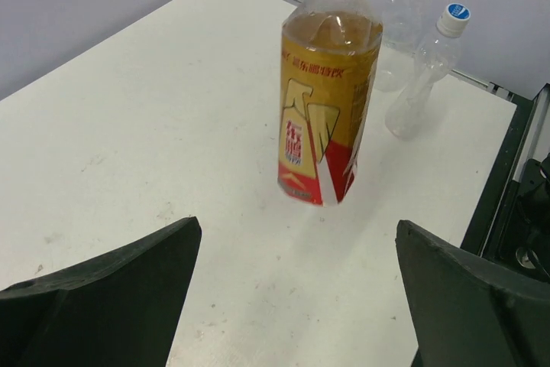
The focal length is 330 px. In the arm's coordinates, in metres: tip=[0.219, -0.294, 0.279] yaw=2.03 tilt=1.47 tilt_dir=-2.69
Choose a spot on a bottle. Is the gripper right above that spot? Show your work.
Bottle: at (331, 27)
Spot straight below the gripper: (283, 332)
Error right in the picture ≈ 0.013 m
Error up in the picture ≈ 0.106 m
Picture right, in the arm's axes = (cos(yaw), sin(yaw)) = (cos(2.03), sin(2.03)) = (-0.443, 0.896)
Picture up, in the arm's axes = (-sin(yaw), cos(yaw)) = (-0.896, -0.443)
Move = error right × picture right + error up × picture up = 0.013 × (-0.443, 0.896) + 0.106 × (-0.896, -0.443) = (-0.101, -0.035) m
Target = tip + move = (0.219, -0.294) + (-0.101, -0.035) = (0.118, -0.329) m
Distance to move = √((-0.101)² + (-0.035)²) = 0.107 m
Lined up (within 0.02 m)? 0.107 ≥ 0.02, so no
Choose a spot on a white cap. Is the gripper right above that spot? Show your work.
White cap: at (452, 21)
Spot straight below the gripper: (283, 332)
Error right in the picture ≈ 0.170 m
Error up in the picture ≈ 0.293 m
Picture right, in the arm's axes = (cos(yaw), sin(yaw)) = (cos(2.03), sin(2.03)) = (-0.443, 0.896)
Picture up, in the arm's axes = (-sin(yaw), cos(yaw)) = (-0.896, -0.443)
Move = error right × picture right + error up × picture up = 0.170 × (-0.443, 0.896) + 0.293 × (-0.896, -0.443) = (-0.338, 0.023) m
Target = tip + move = (0.219, -0.294) + (-0.338, 0.023) = (-0.119, -0.271) m
Distance to move = √((-0.338)² + 0.023²) = 0.339 m
Lined up (within 0.02 m)? 0.339 ≥ 0.02, so no
